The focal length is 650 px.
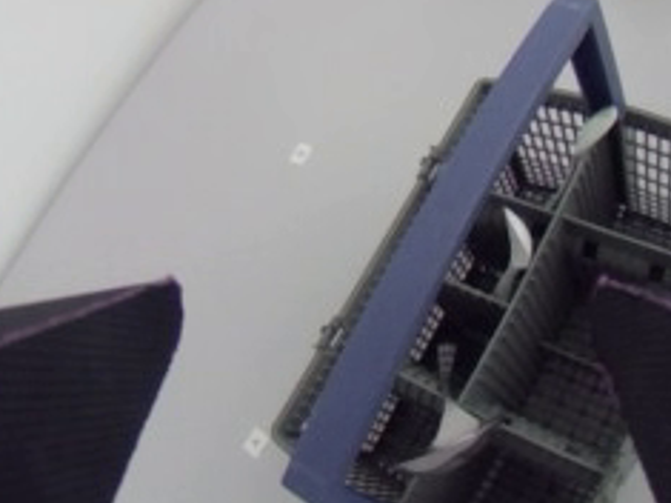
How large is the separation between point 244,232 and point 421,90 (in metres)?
0.183

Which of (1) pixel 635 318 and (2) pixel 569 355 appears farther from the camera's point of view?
(2) pixel 569 355

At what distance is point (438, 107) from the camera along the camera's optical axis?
1.602 feet

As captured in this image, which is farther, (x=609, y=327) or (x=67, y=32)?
(x=67, y=32)

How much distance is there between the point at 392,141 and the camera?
0.493 m

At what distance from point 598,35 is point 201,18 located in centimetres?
54.4

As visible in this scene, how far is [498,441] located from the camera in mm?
285

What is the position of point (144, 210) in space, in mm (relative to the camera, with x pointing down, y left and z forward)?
(-35, 178, 582)

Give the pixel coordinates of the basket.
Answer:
[658, 172]

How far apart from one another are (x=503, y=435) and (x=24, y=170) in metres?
0.558

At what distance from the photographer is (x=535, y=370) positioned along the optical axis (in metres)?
0.329

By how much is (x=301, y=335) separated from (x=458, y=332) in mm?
149

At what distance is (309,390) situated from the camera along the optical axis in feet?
1.009

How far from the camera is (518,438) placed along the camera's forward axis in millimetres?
268

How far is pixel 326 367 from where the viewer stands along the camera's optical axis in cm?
31.0

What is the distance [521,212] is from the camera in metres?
0.307

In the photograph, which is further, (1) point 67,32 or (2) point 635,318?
(1) point 67,32

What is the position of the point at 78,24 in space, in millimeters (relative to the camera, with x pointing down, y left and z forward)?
(-227, 273, 608)
